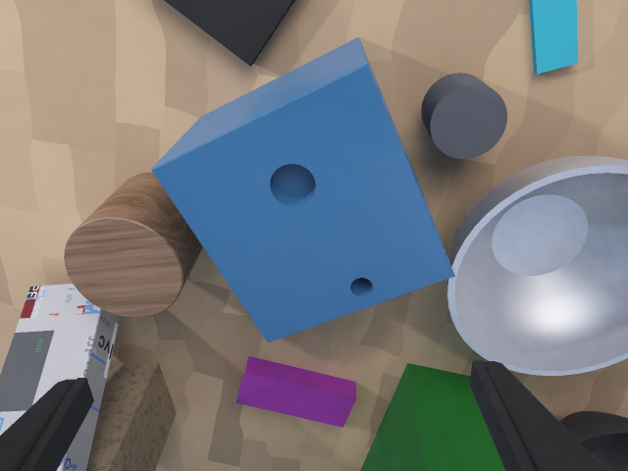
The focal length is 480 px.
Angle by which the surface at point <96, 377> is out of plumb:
0°
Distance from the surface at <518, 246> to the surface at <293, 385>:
6.2 in
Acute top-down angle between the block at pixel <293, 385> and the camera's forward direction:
79°
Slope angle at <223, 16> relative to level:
0°
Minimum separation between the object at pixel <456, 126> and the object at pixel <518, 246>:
0.6 in
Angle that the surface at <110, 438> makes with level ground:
90°
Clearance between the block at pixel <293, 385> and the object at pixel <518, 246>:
3.6 in
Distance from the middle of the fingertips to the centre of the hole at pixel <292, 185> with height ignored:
0.4 in
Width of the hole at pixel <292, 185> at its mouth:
0.7 in
